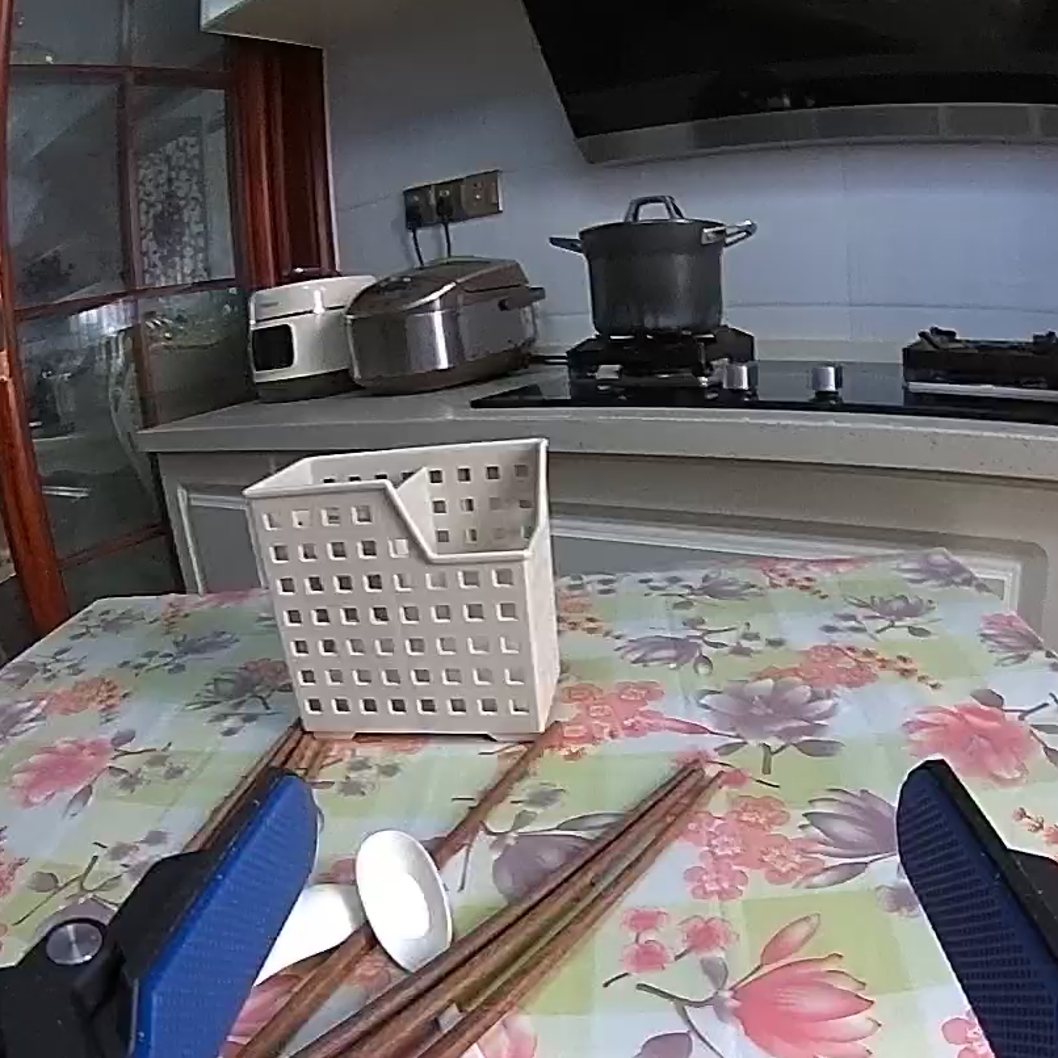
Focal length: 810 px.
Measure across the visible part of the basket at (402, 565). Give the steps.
True size: about 16.3 cm
Edge pixels: (394, 450), (411, 733)
Size in pixels = sqrt((411 - 394)^2 + (733 - 450)^2) = 284 px
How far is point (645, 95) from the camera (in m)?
1.152
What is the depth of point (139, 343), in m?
1.471
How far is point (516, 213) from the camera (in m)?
1.491
